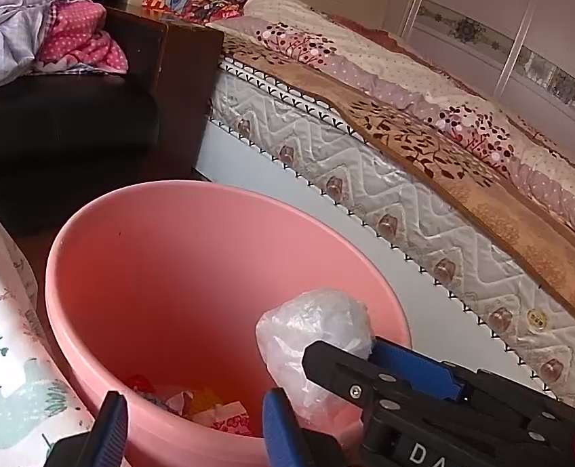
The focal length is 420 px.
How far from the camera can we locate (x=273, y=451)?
0.326ft

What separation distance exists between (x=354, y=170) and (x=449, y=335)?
0.404 meters

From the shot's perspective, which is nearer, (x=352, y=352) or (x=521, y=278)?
(x=352, y=352)

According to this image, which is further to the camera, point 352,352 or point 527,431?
point 352,352

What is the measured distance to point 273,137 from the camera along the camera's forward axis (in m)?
1.030

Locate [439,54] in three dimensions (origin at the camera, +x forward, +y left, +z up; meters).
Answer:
(2.798, -1.181, 1.351)

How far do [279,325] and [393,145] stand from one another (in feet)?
2.314

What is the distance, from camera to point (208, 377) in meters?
0.387

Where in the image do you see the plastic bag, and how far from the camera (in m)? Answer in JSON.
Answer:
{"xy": [310, 339], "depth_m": 0.191}

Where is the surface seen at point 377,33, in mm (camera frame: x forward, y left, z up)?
(1869, -479, 986)

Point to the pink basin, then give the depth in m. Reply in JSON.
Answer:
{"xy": [175, 251], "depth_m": 0.317}

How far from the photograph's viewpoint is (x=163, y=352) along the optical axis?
0.353 metres

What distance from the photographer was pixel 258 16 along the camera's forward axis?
1285 mm

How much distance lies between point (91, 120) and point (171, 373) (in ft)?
2.300

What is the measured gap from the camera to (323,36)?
1199mm

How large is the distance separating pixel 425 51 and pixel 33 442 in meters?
3.317

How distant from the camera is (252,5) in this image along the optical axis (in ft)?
4.412

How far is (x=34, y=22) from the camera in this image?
763 mm

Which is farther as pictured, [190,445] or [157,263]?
[157,263]
